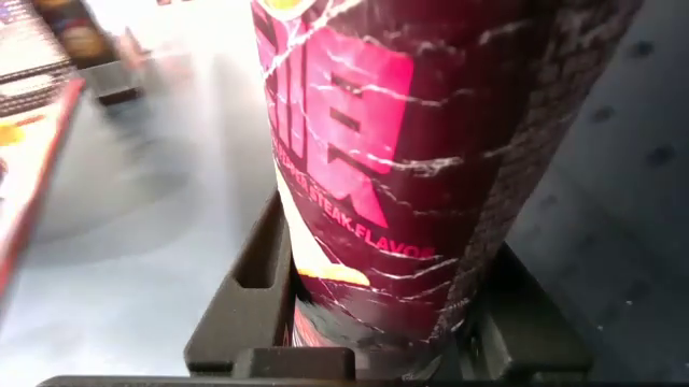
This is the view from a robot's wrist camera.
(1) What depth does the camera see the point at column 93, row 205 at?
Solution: 27 cm
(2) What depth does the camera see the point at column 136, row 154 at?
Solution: 32 cm
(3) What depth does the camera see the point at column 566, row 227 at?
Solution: 17 cm
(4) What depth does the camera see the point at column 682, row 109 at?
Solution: 11 cm
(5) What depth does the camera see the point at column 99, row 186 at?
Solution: 29 cm
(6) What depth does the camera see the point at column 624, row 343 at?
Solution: 15 cm
